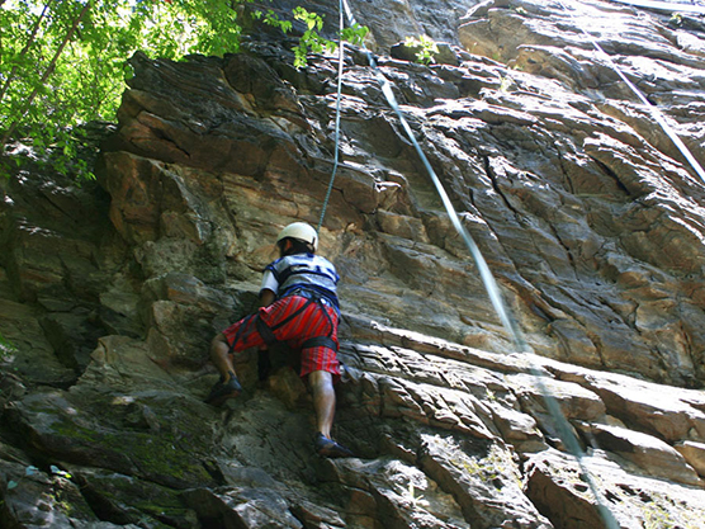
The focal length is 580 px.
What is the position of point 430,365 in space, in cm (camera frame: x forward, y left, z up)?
(561, -77, -99)

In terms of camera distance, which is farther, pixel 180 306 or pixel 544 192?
pixel 544 192

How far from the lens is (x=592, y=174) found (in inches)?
367

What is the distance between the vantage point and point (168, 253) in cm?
651

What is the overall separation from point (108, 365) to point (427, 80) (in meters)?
8.50

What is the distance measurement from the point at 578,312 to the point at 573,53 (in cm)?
870

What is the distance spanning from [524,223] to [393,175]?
206 cm

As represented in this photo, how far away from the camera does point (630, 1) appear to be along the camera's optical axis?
19.5 ft

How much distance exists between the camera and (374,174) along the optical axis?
8.33 metres

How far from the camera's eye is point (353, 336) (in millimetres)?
5862

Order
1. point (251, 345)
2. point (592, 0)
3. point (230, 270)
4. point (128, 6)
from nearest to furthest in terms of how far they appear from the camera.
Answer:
point (251, 345) → point (230, 270) → point (128, 6) → point (592, 0)

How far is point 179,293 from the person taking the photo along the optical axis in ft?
18.8

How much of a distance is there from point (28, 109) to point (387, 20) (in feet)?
35.9

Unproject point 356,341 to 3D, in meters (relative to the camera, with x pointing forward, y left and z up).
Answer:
(5.78, -0.05, -0.77)

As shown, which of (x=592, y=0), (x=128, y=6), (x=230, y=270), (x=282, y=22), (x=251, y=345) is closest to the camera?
(x=251, y=345)

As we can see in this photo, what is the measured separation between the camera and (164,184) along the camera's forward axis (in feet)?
22.9

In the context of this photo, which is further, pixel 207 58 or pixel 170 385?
pixel 207 58

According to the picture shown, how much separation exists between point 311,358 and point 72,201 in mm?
4278

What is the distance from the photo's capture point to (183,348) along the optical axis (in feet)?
17.8

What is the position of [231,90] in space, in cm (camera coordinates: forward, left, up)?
(843, 172, 249)

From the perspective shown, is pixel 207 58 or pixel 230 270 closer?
pixel 230 270

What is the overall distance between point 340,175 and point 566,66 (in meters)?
7.82

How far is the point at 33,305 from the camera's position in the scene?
644 cm
